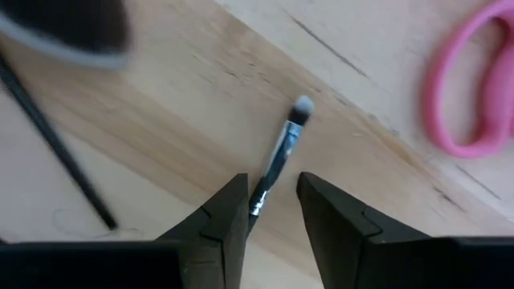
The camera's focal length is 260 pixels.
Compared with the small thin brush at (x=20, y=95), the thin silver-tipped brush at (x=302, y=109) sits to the right in the photo.
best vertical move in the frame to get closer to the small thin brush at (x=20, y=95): up
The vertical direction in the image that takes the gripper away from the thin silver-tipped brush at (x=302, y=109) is down.
